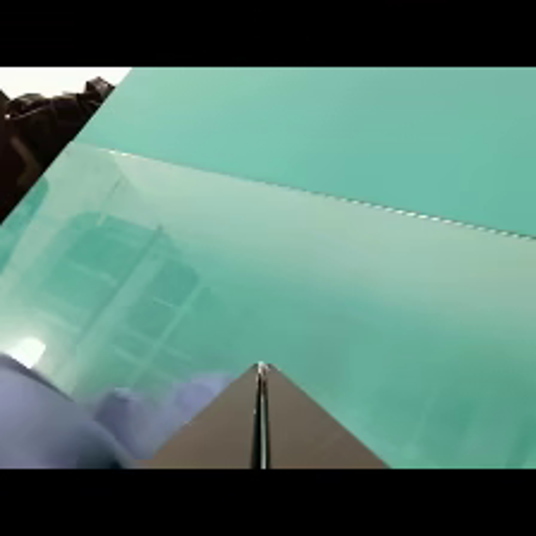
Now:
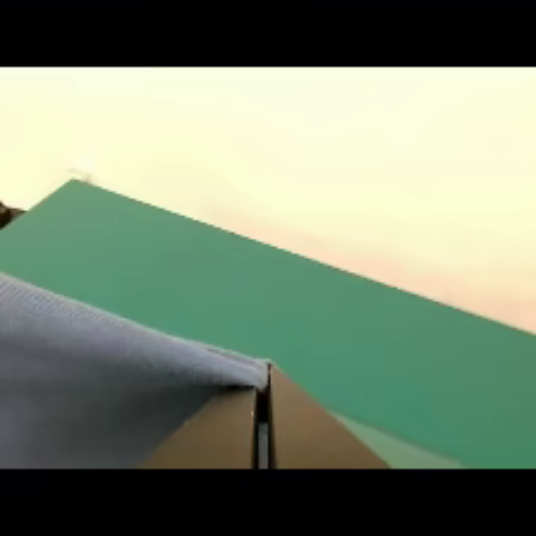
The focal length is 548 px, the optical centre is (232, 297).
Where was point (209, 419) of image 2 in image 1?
on the gripper
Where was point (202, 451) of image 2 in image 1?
on the gripper
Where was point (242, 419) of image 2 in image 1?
on the gripper
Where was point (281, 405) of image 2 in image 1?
on the gripper
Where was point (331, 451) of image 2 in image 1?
on the gripper
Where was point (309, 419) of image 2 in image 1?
on the gripper
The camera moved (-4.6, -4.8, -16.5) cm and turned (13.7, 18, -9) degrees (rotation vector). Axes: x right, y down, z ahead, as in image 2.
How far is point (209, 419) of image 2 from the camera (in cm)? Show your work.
Match in image 1: it moves with the camera, so can't triangulate
Depth ≈ 12.7 cm
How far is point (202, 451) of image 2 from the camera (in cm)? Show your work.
Match in image 1: it moves with the camera, so can't triangulate
Depth ≈ 11.1 cm
